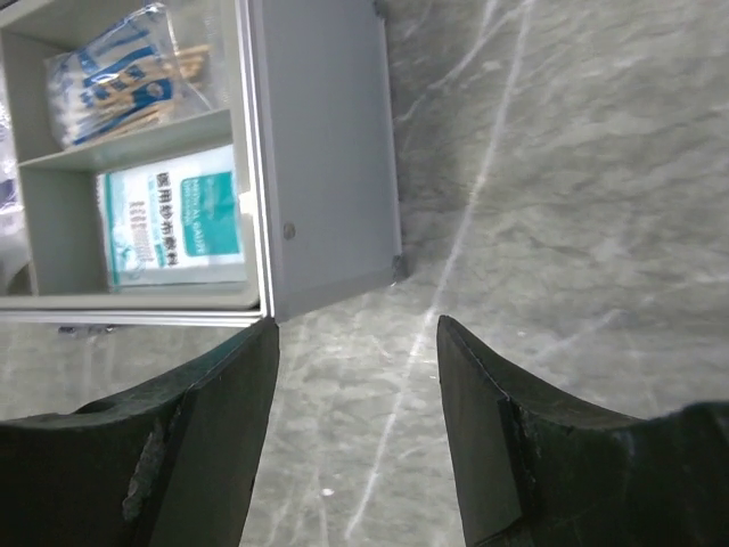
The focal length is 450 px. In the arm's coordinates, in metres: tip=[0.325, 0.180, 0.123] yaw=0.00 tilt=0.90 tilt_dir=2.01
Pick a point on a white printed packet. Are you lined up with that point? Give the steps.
White printed packet: at (171, 215)
Where the gripper would land if lowered vertically: (458, 289)
Error right in the image: about -0.110 m
Error up in the image: about 0.039 m
Image right, in the arm's axes = (cos(yaw), sin(yaw)) = (cos(0.00), sin(0.00)) = (1.000, 0.000)
Image up, in the arm's axes = (-sin(yaw), cos(yaw)) = (0.000, 1.000)
Move = error right * image right + error up * image up = -0.110 * (1.000, 0.000) + 0.039 * (0.000, 1.000) = (-0.110, 0.039) m
New position = tip + move = (0.325, 0.180) + (-0.110, 0.039) = (0.215, 0.219) m
Length of the move = sqrt((-0.110)^2 + 0.039^2) = 0.117 m
Lined up (within 0.02 m)? 0.117 >= 0.02, so no
